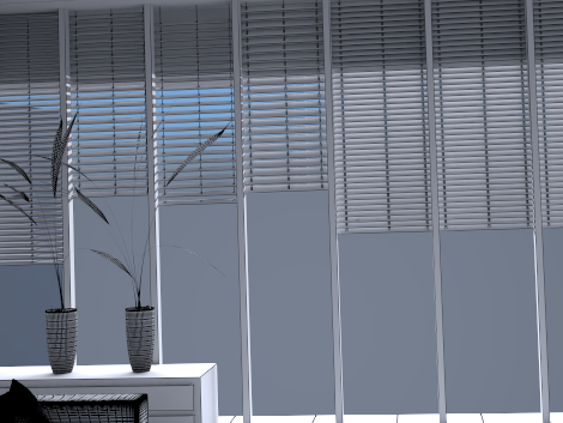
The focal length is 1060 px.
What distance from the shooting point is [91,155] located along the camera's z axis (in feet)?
25.7

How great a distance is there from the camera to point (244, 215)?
7609mm

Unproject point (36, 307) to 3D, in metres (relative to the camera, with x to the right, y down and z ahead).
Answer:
(-4.46, 1.73, 19.52)

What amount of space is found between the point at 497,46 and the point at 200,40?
2.15 metres

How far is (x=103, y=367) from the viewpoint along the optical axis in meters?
7.62

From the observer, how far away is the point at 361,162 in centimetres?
759

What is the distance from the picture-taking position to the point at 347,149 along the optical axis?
7.58 metres

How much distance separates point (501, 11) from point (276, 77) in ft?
6.00

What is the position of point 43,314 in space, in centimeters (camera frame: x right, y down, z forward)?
(-438, 189, 1976)

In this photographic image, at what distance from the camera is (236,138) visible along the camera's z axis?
7.57m

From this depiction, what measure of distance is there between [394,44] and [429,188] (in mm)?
1066

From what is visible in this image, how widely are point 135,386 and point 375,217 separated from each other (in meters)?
2.04

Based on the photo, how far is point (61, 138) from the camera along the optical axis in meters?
7.39

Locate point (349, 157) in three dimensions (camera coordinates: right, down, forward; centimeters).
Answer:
(49, -39, 760)

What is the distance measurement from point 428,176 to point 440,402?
158cm

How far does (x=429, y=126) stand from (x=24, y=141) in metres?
3.00

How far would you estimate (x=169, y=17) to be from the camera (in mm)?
7961

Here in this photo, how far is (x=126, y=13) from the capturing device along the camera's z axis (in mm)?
7818
